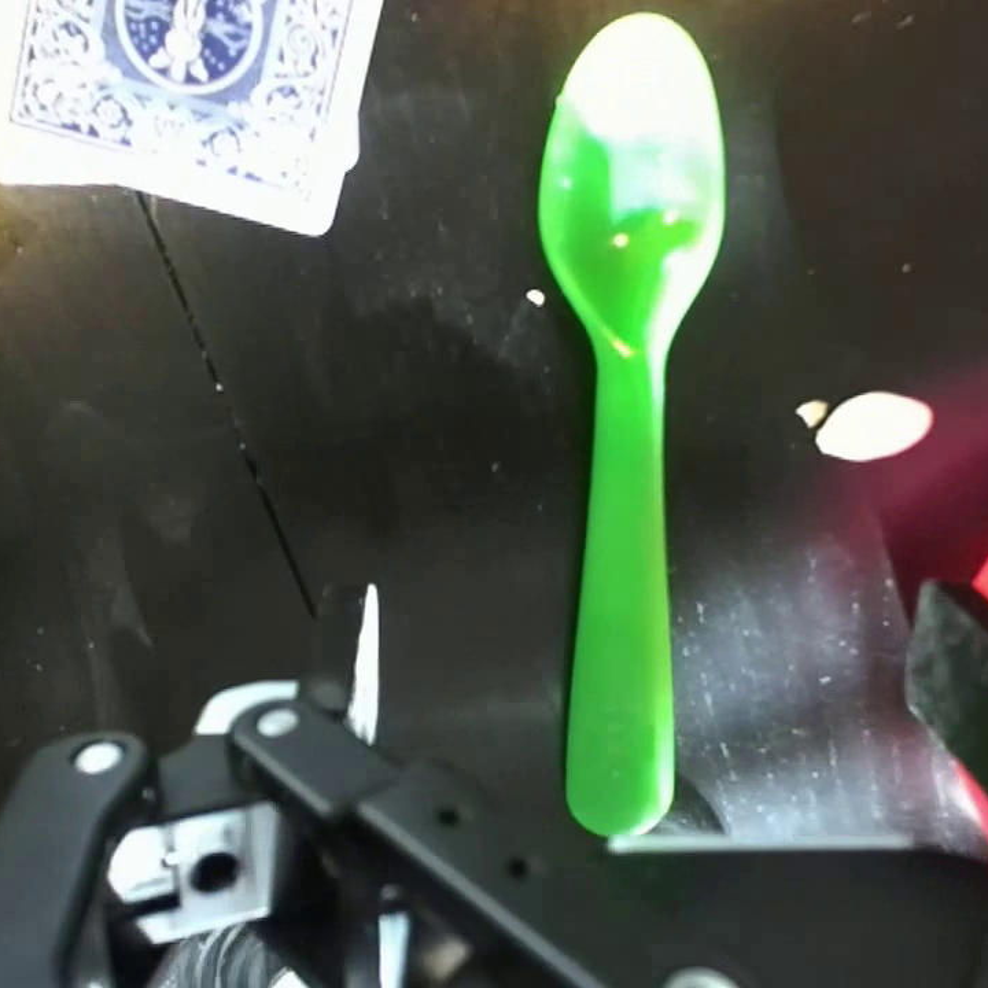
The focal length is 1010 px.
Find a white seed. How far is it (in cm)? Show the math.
Position in the image: (874, 424)
Opposite edges: (816, 437), (931, 414)
Size in pixels = √((931 - 816)² + (437 - 414)²) = 117 px
True size ≈ 2.4 cm
Depth = focal length × true size / size in pixels = 1010 × 2.4 / 117 = 20.7 cm
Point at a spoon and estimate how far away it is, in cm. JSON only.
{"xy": [629, 410], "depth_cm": 19.4}
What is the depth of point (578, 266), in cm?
18.6
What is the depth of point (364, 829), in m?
0.091
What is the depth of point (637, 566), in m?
0.202
